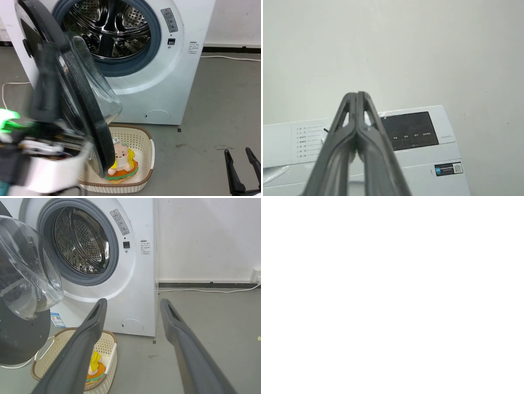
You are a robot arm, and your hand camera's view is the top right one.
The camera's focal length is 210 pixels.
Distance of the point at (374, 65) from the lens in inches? 35.4
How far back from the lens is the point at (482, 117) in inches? 36.9
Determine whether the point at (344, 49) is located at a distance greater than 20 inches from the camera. Yes.
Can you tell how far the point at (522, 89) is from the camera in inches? 39.6
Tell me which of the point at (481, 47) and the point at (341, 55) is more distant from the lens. point at (481, 47)
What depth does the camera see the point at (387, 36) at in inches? 37.1
